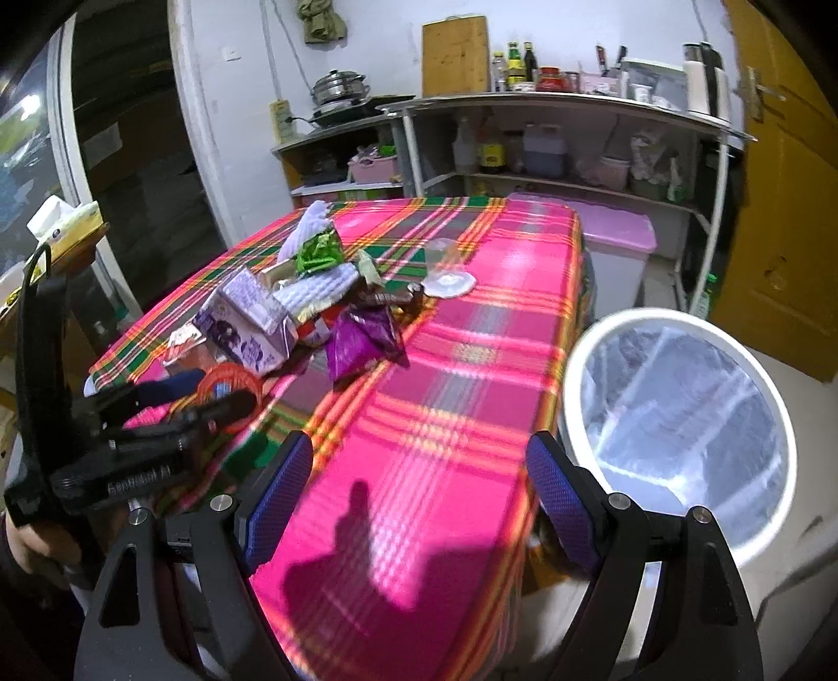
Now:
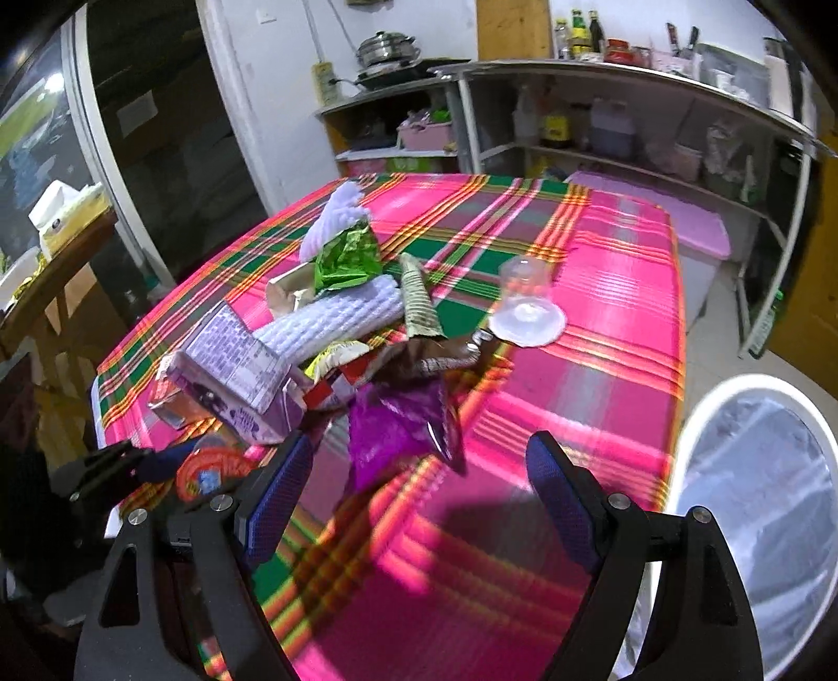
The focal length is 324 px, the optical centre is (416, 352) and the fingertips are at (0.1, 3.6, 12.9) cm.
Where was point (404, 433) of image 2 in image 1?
[365, 336]
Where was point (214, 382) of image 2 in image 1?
[238, 314]
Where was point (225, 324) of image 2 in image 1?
[247, 277]
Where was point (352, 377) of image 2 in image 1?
[328, 320]
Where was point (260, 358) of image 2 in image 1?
[269, 300]
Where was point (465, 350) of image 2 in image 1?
[404, 294]
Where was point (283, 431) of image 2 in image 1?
[282, 351]
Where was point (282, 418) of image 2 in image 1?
[282, 341]
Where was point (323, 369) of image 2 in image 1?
[309, 314]
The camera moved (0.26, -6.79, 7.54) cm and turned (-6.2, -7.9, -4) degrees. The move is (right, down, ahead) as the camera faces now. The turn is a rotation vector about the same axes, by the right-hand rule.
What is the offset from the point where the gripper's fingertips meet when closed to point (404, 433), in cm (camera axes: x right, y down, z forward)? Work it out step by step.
In image 1: (365, 336)
Lens distortion: small
Without the rotation = (365, 336) rotated by (6.2, 7.9, 4) degrees = (412, 299)
Disparity in y = 299 - 433 = -134 px
Pixels from centre = 299 - 352 = -53 px
Depth = (focal length × move down - pixels from centre × move ahead) / disparity = (324 × (-6.79) - (-53) × 7.54) / (-134) = (-2199.96 - (-399.62)) / (-134) = -1800.34 / (-134) = 13.4 cm
Right of the camera = (x - centre x) × depth / focal length = (404 - 416) × 13.4 / 324 = -0.5 cm
Down from the camera = (y - centre y) × depth / focal length = (433 - 352) × 13.4 / 324 = 3.4 cm
From the fingertips = (right, down, depth) - fingertips = (-0.5, 3.4, 13.4) - (0.1, 3.6, 12.9) = (-0.6, -0.2, 0.5) cm
Between the fingers? maybe
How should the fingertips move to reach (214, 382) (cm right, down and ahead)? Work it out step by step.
In image 1: (238, 314)
Lens distortion: too large to triangulate
Depth ≈ 12.5 cm
Right of the camera ≈ -9.1 cm
Down from the camera ≈ 1.4 cm
From the fingertips = (right, down, depth) - fingertips = (-9.1, 1.4, 12.5) - (0.1, 3.6, 12.9) = (-9.2, -2.2, -0.4) cm
Between the fingers? no
